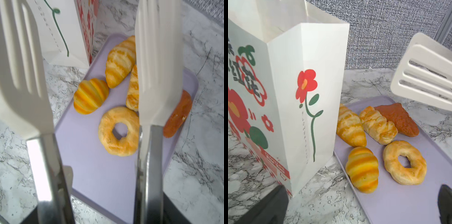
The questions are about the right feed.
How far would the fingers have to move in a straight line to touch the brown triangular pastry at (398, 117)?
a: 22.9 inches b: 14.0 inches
b: 14.0 inches
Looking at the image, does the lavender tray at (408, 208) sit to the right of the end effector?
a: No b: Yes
b: Yes
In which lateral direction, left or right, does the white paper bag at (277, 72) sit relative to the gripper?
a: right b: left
b: left
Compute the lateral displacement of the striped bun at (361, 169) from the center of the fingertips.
Right by 0.2 inches.
